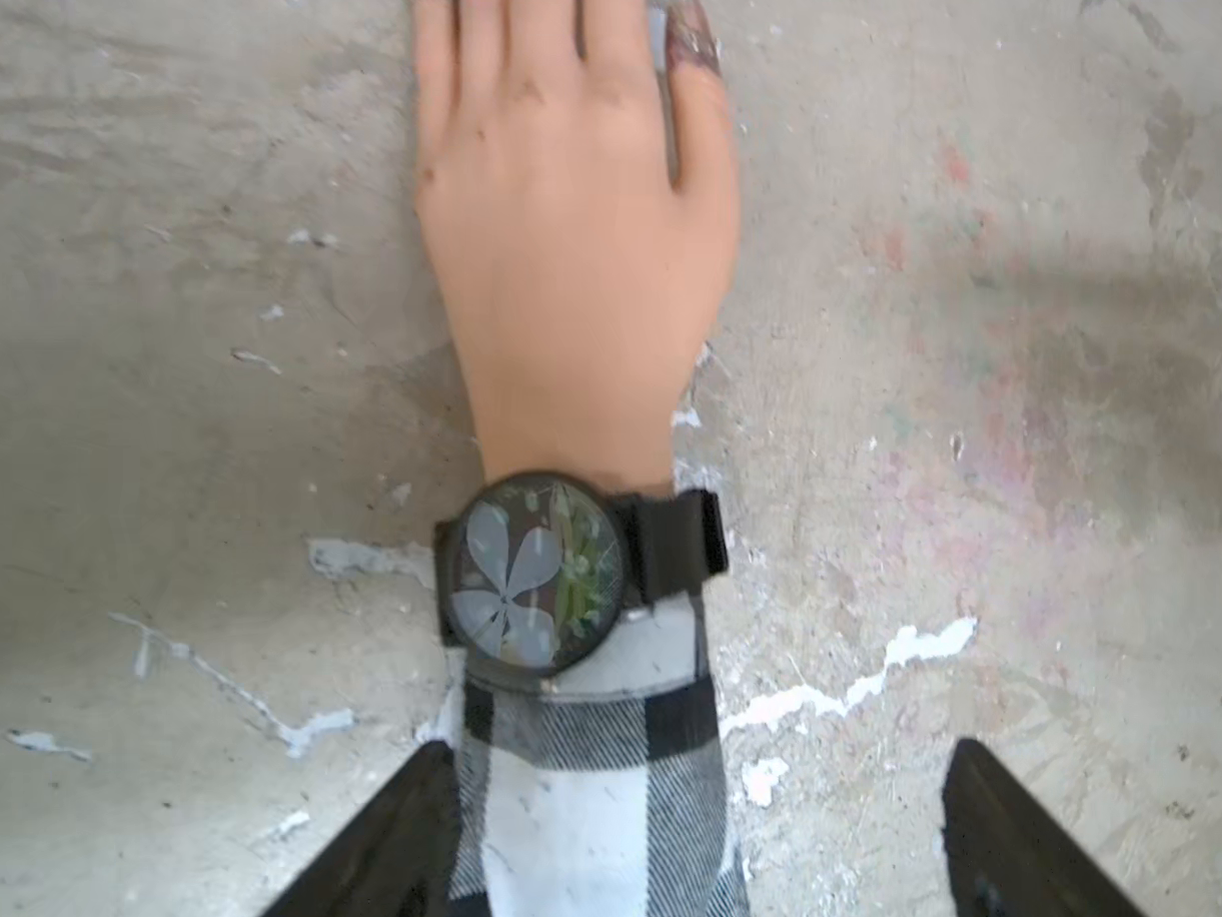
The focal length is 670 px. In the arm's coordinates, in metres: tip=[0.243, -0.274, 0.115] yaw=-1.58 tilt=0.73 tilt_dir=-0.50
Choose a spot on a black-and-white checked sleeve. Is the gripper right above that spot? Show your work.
Black-and-white checked sleeve: pixel (598, 806)
Spot straight below the gripper: (608, 689)
Gap right in the picture ~ -0.001 m
Gap up in the picture ~ -0.023 m
Picture right, in the arm's axes = (cos(yaw), sin(yaw)) = (cos(-1.58), sin(-1.58)) = (-0.009, -1.000)
Picture up, in the arm's axes = (-sin(yaw), cos(yaw)) = (1.000, -0.009)
Move = gap right * picture right + gap up * picture up = -0.001 * (-0.009, -1.000) + (-0.023) * (1.000, -0.009) = (-0.023, 0.001) m
Goal = tip + move = (0.243, -0.274) + (-0.023, 0.001) = (0.220, -0.273) m
Distance to move = sqrt((-0.023)**2 + 0.001**2) = 0.023 m
Lined up (within 0.02 m)? 0.023 >= 0.02, so no
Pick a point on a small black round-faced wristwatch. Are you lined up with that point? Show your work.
Small black round-faced wristwatch: pixel (534, 584)
Spot straight below the gripper: (608, 689)
Gap right in the picture ~ -0.017 m
Gap up in the picture ~ 0.022 m
Picture right, in the arm's axes = (cos(yaw), sin(yaw)) = (cos(-1.58), sin(-1.58)) = (-0.009, -1.000)
Picture up, in the arm's axes = (-sin(yaw), cos(yaw)) = (1.000, -0.009)
Move = gap right * picture right + gap up * picture up = -0.017 * (-0.009, -1.000) + 0.022 * (1.000, -0.009) = (0.022, 0.017) m
Goal = tip + move = (0.243, -0.274) + (0.022, 0.017) = (0.265, -0.257) m
Distance to move = sqrt(0.022**2 + 0.017**2) = 0.028 m
Lined up (within 0.02 m)? 0.028 >= 0.02, so no
